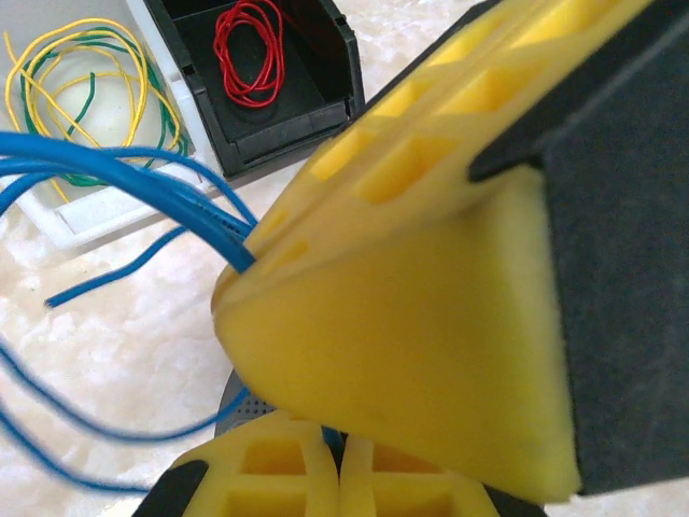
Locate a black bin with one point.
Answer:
[323,97]

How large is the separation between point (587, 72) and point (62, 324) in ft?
1.13

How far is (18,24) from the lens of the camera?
11.81 inches

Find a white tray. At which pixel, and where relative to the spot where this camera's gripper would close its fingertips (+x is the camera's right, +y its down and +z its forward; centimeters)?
(97,221), offset (-16.2, -6.1, 18.8)

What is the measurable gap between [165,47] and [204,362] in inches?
8.43

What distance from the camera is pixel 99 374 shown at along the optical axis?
29.1 cm

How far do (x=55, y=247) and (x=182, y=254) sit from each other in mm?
91

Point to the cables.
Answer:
(108,178)

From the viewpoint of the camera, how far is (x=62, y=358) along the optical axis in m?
0.29

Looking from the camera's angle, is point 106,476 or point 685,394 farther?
point 106,476

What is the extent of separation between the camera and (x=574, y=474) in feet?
0.13

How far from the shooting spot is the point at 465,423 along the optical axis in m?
0.04

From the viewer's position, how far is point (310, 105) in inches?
14.27

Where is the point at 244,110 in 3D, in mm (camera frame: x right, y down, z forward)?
(-77, -126, 350)

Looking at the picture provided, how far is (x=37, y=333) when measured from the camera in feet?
0.96

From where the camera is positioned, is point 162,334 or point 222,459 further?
point 162,334

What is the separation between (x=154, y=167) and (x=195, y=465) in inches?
11.26

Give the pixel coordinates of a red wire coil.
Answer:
(250, 54)

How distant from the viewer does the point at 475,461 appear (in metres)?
0.04

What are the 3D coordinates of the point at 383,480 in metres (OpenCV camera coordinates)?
(0.007, 0.031, 0.060)

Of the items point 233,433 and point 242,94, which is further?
point 242,94
